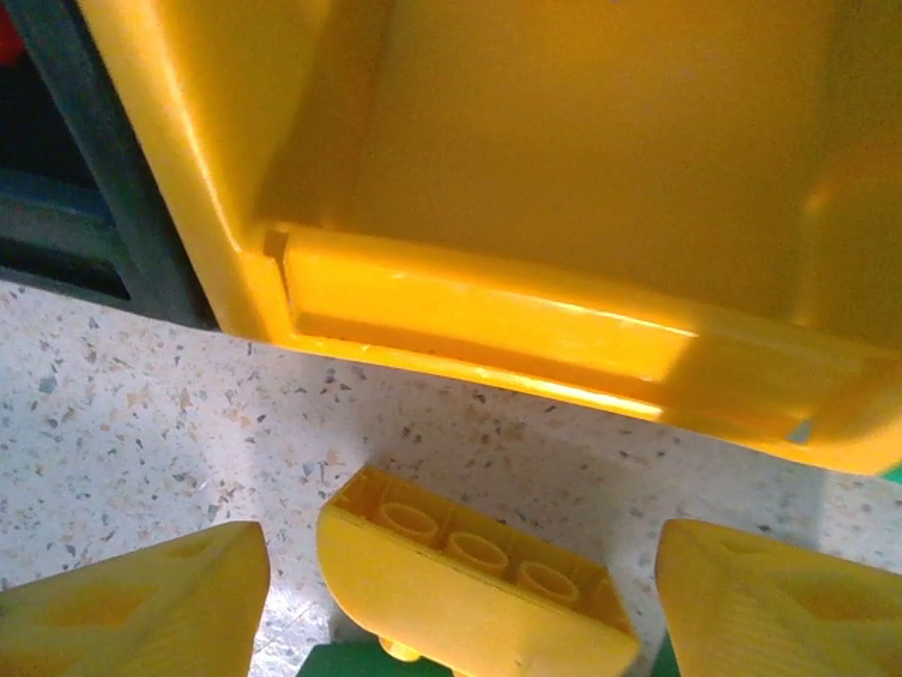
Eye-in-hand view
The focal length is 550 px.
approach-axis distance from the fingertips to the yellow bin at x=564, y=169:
2.4 inches
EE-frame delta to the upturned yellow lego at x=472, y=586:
right 0.1 inches, down 0.5 inches, forward 0.1 inches
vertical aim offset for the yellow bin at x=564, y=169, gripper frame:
up 2.1 inches
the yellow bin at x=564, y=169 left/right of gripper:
right
